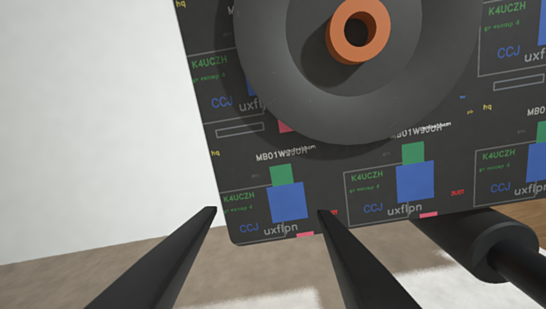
In this image, the depth of the roll of tape located at (x=373, y=24) is roughly 227 millimetres.
In this image, the depth of the plate located at (x=360, y=90) is roughly 254 millimetres.
In this image, the depth of the spot at pixel (x=421, y=64) is roughly 245 millimetres.
In this image, the depth of the spot at pixel (x=41, y=1) is roughly 235 millimetres.
In this image, the depth of the spot at pixel (x=425, y=151) is roughly 275 millimetres.
